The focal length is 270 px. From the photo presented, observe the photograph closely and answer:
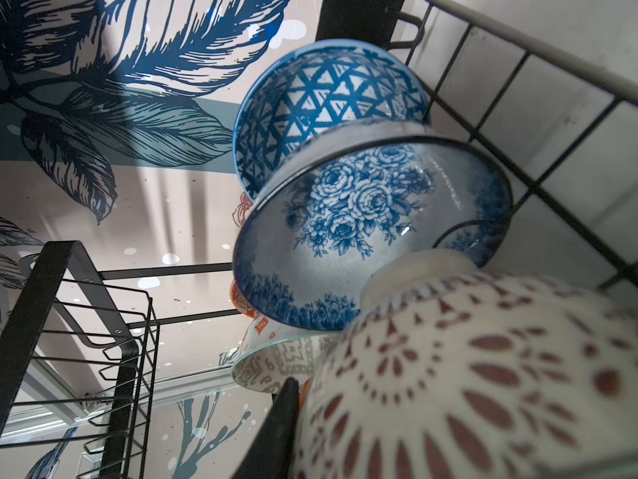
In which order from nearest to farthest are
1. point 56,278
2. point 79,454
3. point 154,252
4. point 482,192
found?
point 482,192, point 56,278, point 154,252, point 79,454

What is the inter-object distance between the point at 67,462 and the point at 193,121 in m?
0.692

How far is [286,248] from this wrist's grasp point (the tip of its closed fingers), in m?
0.074

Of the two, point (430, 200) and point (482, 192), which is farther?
point (430, 200)

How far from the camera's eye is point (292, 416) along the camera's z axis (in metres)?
0.076

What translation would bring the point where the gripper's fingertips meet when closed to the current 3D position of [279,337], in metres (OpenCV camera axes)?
(-0.028, 0.007, 0.074)

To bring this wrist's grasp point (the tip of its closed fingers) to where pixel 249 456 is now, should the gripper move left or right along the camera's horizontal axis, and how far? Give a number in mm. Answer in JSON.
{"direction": "left", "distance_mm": 21}

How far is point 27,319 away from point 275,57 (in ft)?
0.908

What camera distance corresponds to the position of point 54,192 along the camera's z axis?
32.1cm

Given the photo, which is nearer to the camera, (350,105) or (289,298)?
(289,298)

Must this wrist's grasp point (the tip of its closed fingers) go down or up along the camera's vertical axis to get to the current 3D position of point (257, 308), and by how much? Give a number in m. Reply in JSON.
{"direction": "up", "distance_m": 0.019}

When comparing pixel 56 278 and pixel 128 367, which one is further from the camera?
pixel 128 367

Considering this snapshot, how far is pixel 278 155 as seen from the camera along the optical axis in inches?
7.60

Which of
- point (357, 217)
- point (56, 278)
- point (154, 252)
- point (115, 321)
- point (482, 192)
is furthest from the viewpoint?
point (154, 252)

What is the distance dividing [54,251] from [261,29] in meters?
0.245

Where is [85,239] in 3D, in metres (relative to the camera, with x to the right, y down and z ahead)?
(-0.305, 0.000, 0.372)

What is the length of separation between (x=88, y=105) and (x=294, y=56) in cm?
26.4

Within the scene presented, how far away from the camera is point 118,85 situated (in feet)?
0.874

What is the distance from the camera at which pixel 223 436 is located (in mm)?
644

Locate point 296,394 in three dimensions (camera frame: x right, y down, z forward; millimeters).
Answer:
(-7, 45, 85)

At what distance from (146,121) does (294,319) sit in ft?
0.893

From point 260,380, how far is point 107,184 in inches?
10.98

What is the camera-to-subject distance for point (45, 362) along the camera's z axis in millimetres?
474

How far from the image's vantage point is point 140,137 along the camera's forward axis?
0.993ft

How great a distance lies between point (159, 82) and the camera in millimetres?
272

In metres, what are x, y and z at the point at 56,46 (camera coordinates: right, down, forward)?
(-0.221, -0.153, 0.239)

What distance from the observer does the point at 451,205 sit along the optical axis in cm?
13.1
